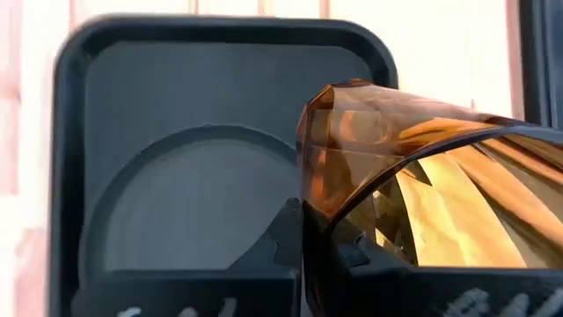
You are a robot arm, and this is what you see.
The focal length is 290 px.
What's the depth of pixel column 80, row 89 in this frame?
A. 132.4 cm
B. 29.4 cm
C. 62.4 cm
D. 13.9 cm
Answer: B.
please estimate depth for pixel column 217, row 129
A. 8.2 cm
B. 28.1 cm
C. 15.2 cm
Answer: B.
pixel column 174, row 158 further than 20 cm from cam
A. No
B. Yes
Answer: B.
